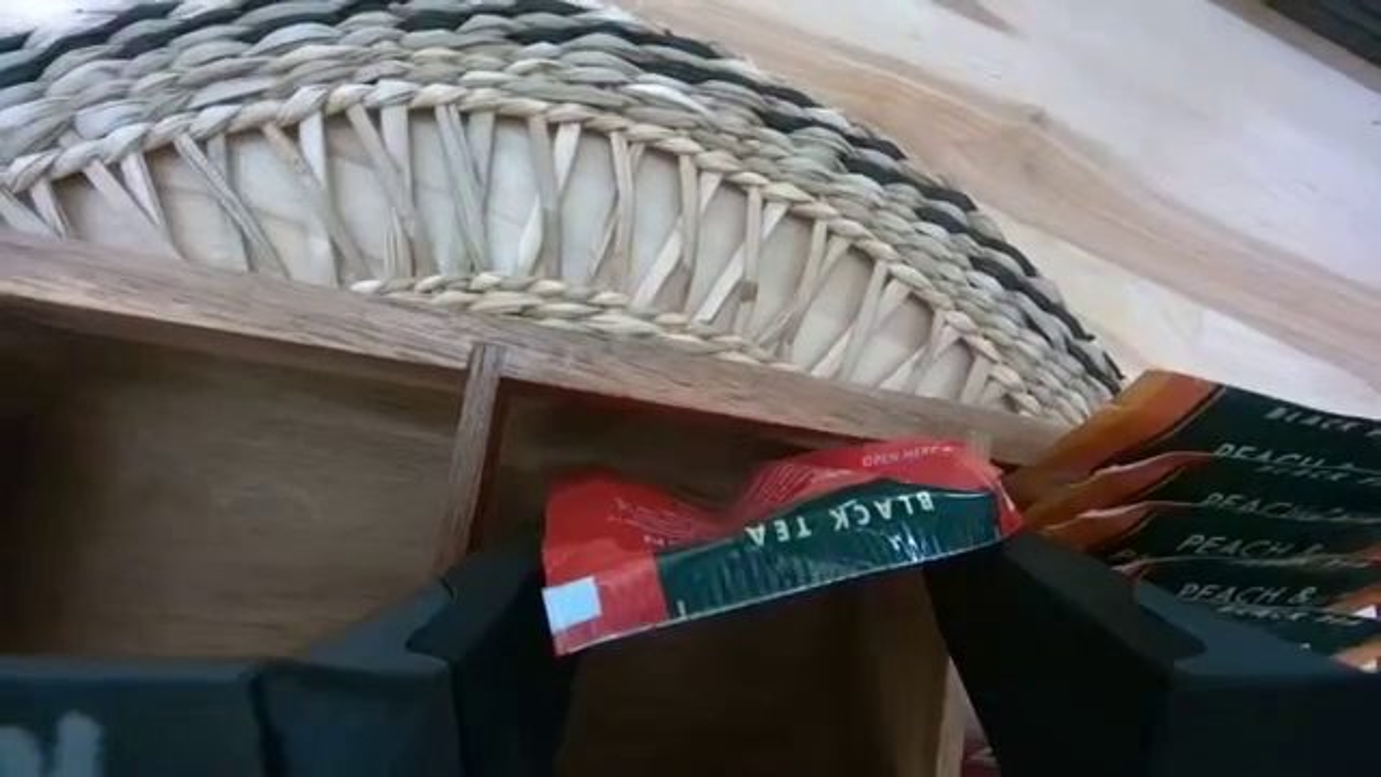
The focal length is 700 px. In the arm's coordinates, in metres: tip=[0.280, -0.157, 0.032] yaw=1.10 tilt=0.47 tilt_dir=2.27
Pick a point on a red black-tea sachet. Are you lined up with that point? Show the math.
Red black-tea sachet: at (769, 538)
Where the gripper would land: (761, 511)
Offset right in the image: about -0.010 m
Offset up in the image: about 0.000 m
Image right, in the arm's axes = (cos(yaw), sin(yaw)) = (cos(1.10), sin(1.10)) = (0.454, 0.891)
Image up, in the arm's axes = (-sin(yaw), cos(yaw)) = (-0.891, 0.454)
Move = offset right * image right + offset up * image up = -0.010 * (0.454, 0.891) + 0.000 * (-0.891, 0.454) = (-0.005, -0.009) m
Goal = tip + move = (0.280, -0.157) + (-0.005, -0.009) = (0.275, -0.166) m
Length of the move = sqrt((-0.005)^2 + (-0.009)^2) = 0.010 m
Lined up (within 0.02 m)? 0.010 < 0.02, so yes
